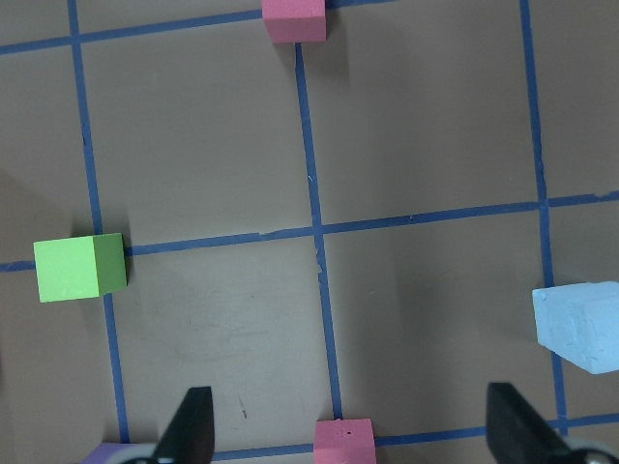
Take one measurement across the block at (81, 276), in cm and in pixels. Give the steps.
Physical span ≈ 5.8 cm
Edge pixels: (77, 238), (84, 298)
Span in the image = √((84 − 77)² + (298 − 238)²) = 60 px
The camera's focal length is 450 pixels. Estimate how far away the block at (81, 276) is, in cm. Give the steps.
Distance = focal length × physical span / span in the image = 450 × 5.8 / 60 = 43.5 cm
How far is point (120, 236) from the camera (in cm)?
49.1
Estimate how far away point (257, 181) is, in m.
0.487
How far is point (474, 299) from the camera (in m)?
0.482
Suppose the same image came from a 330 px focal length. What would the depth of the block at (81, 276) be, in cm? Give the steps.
Distance = focal length × physical span / span in the image = 330 × 5.8 / 60 = 31.9 cm
